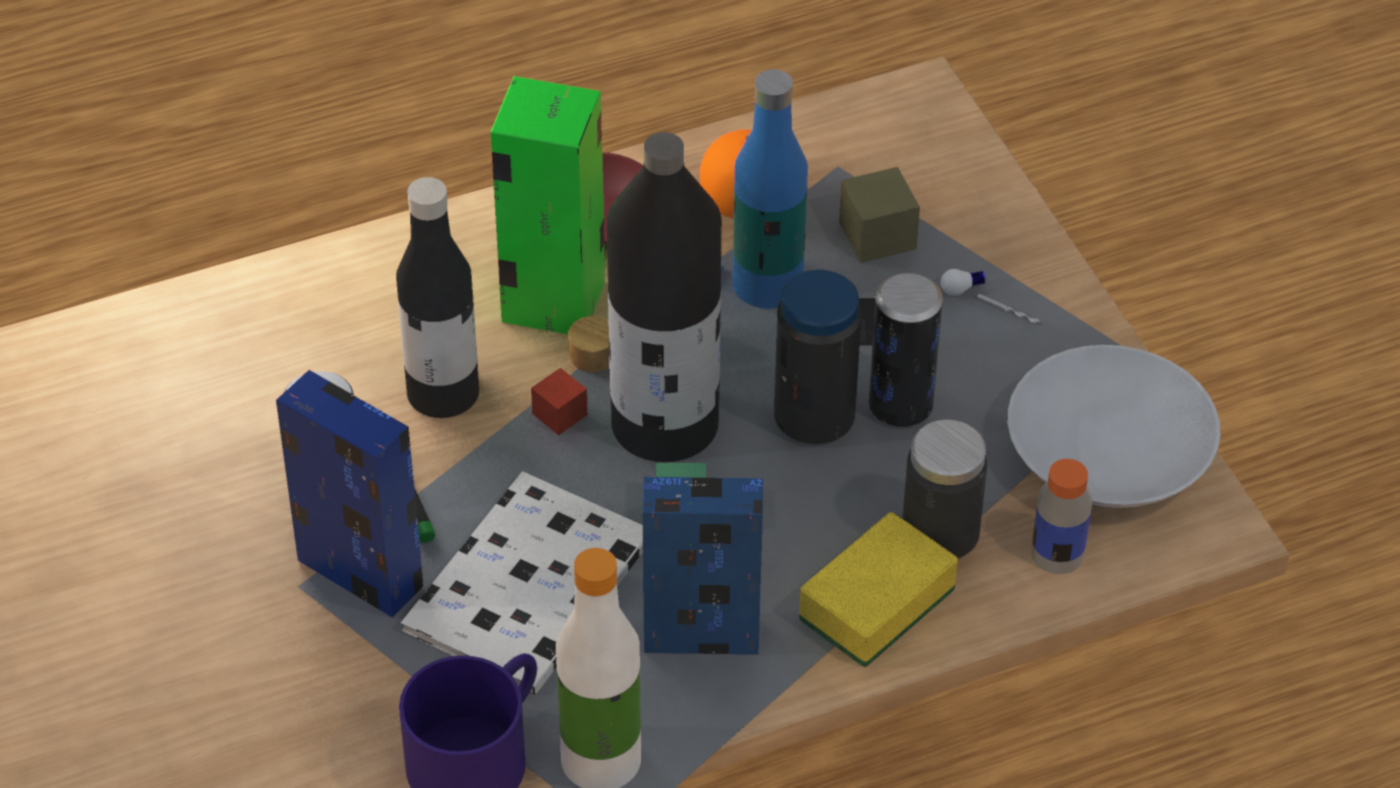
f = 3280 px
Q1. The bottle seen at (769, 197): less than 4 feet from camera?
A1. No.

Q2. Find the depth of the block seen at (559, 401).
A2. Its depth is about 8.7 feet.

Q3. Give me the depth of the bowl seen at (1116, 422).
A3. 8.8 feet, roughly.

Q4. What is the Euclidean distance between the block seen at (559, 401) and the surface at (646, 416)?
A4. Around 0.3 feet, point to point.

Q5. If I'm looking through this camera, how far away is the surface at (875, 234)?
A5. Close to 9.1 feet.

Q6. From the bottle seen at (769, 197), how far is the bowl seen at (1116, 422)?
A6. roughly 1.1 feet

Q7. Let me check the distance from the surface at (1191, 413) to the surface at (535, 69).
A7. Somewhere around 4.7 feet.

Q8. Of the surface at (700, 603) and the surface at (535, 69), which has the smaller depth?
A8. The surface at (700, 603), I think.

